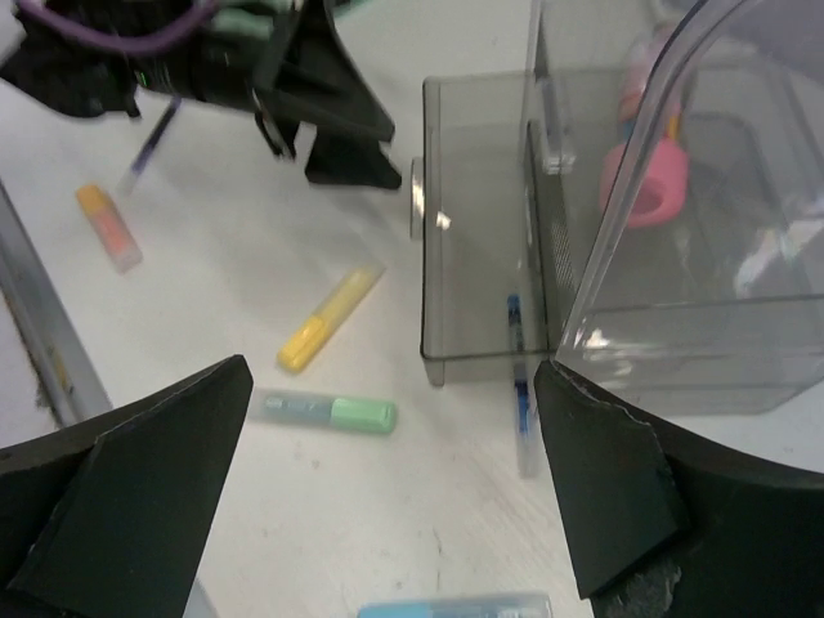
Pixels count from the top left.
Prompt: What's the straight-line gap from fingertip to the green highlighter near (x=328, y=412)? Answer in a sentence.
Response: The gap between the jaw tips and the green highlighter near (x=328, y=412) is about 240 mm.

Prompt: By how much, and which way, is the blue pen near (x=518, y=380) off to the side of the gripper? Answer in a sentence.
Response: Seen from the wrist camera, the blue pen near (x=518, y=380) is offset from the fingertips by 85 mm right.

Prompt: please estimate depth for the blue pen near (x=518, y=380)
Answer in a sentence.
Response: The z-distance from the camera to the blue pen near (x=518, y=380) is 379 mm.

